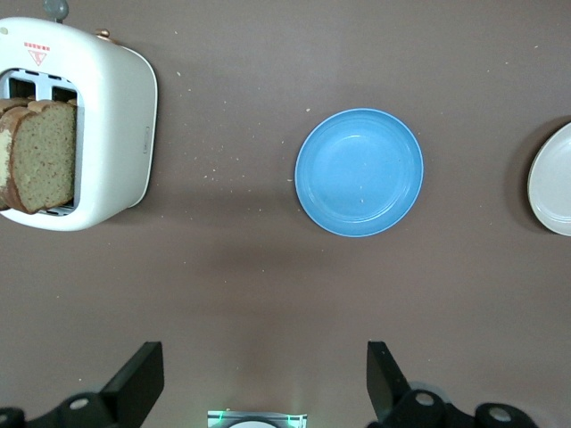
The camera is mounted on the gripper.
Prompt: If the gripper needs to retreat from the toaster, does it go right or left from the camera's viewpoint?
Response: right

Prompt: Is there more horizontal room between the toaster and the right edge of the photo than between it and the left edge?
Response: yes

